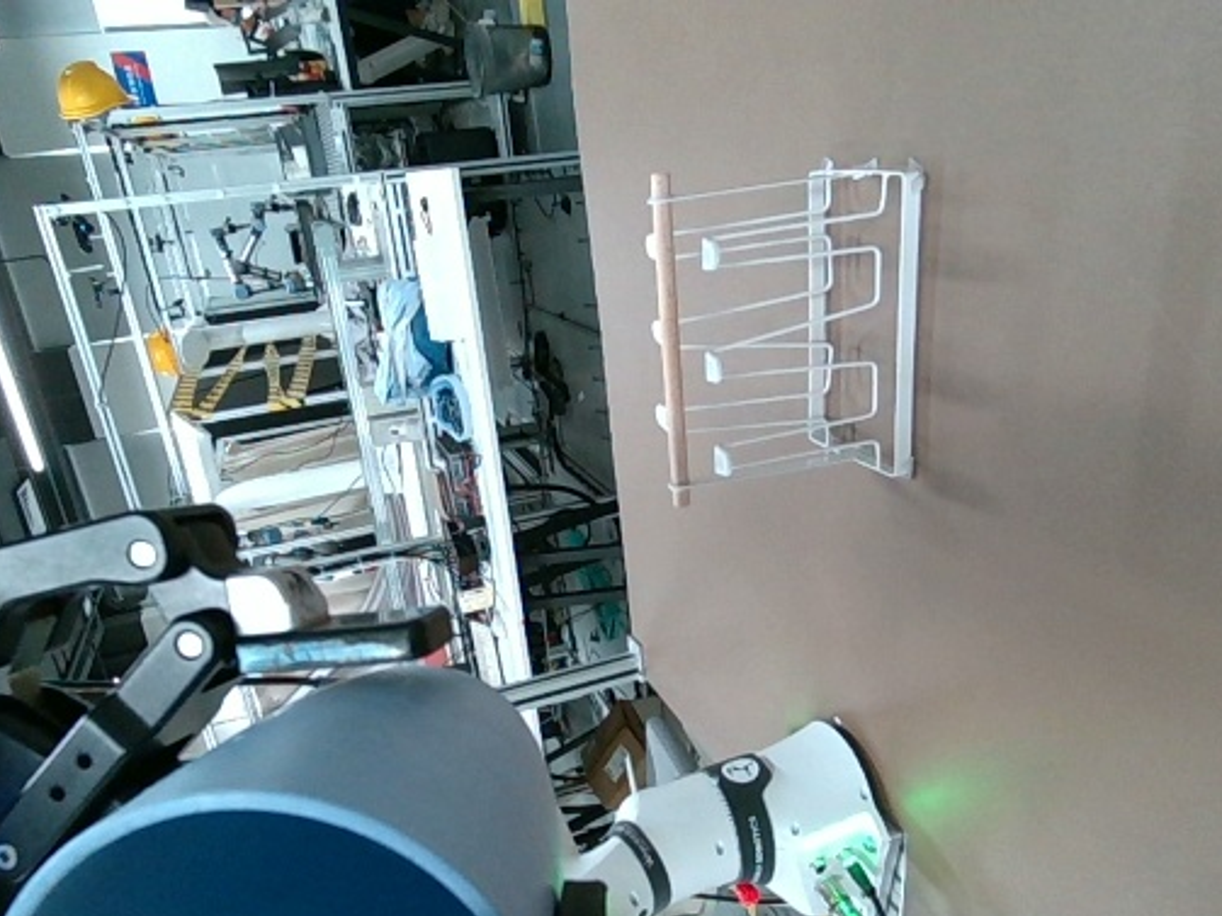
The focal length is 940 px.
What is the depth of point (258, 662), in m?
0.212
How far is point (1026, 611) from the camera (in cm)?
66.5
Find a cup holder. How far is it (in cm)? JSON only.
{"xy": [805, 317], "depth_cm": 84.5}
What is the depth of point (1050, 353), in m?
0.590
